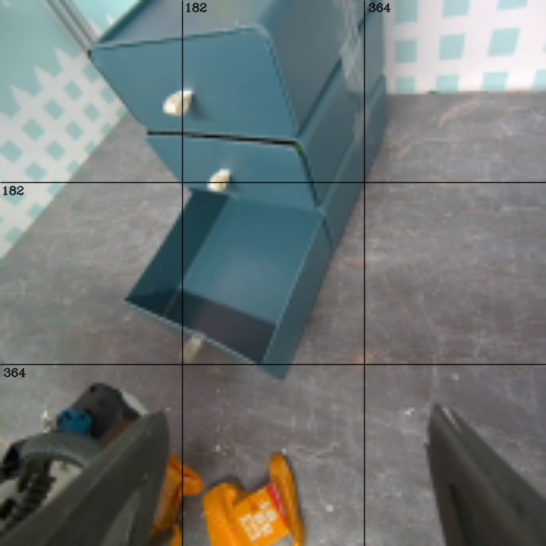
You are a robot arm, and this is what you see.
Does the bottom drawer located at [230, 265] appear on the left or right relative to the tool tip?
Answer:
Hmm, left.
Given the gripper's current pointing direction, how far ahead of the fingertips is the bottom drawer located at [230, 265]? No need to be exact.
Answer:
About 29 cm.
